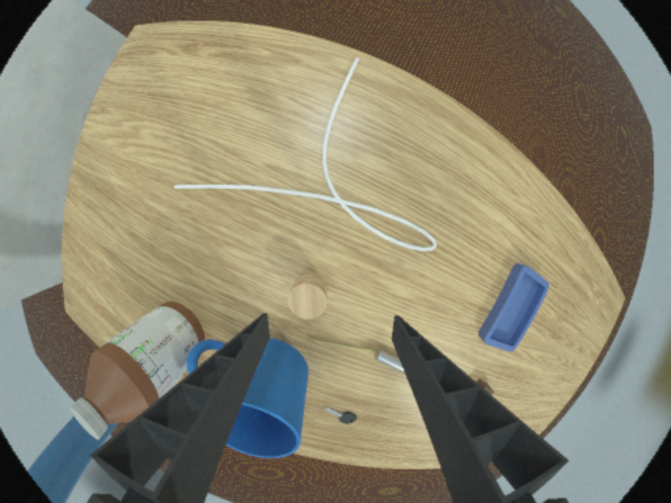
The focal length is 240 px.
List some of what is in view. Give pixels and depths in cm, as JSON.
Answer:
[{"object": "cylinder", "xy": [308, 296], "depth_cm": 18.4}, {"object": "tray", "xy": [517, 309], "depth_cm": 21.8}, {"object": "mug", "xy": [270, 396], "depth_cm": 14.6}, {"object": "bottle", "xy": [136, 367], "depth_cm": 11.6}, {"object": "key", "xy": [342, 417], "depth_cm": 23.9}]

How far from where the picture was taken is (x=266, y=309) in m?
0.213

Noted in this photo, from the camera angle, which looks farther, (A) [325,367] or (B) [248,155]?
(A) [325,367]

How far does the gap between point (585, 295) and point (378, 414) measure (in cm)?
38.3

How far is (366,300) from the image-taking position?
213 mm

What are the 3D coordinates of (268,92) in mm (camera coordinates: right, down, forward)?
(-61, -144, 174)

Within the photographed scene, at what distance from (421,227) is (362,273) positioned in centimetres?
6.7

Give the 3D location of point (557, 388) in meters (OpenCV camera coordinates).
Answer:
(0.456, 0.281, 0.267)

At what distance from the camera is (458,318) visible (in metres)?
0.220

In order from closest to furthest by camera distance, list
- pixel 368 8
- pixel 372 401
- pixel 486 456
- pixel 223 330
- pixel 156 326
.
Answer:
pixel 486 456
pixel 156 326
pixel 223 330
pixel 372 401
pixel 368 8

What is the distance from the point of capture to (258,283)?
8.18 inches

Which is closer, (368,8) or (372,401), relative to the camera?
(372,401)

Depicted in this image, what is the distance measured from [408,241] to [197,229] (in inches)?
7.73

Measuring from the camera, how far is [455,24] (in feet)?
2.909

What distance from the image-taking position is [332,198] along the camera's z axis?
191 millimetres

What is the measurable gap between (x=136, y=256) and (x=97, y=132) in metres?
0.188

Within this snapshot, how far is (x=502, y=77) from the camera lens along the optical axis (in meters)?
0.965

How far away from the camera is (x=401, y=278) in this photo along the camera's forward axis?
0.209 meters
